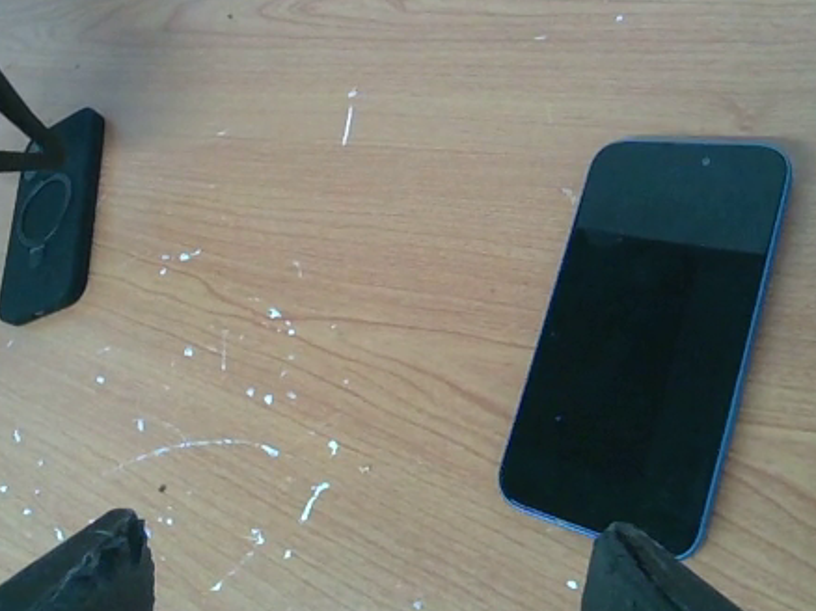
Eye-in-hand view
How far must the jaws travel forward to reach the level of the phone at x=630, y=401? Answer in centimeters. 13.7 centimeters.
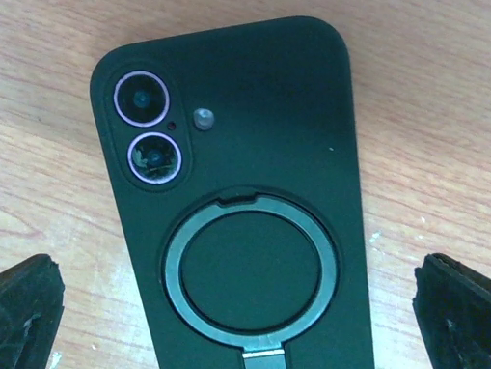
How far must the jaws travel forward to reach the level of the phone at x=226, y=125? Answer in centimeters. 3.1 centimeters.
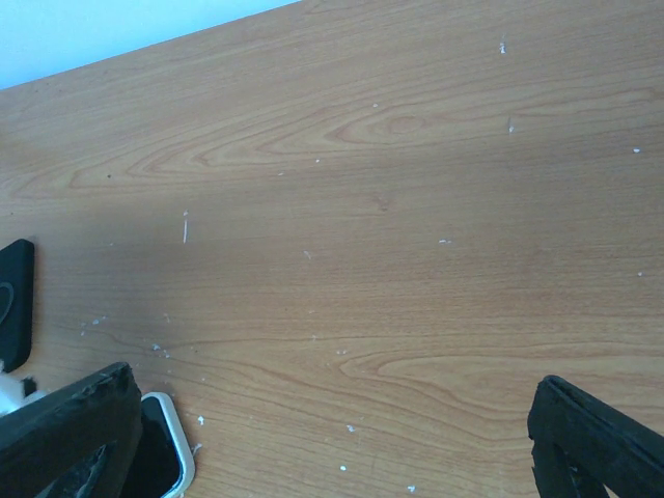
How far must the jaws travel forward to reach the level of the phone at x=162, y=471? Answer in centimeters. 10.4 centimeters.
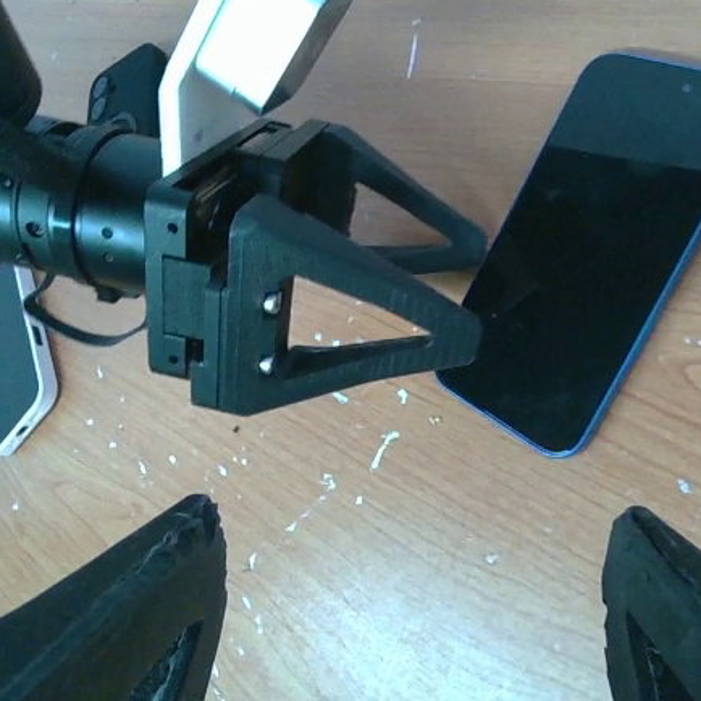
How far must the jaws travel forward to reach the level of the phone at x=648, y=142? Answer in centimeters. 16.3 centimeters.
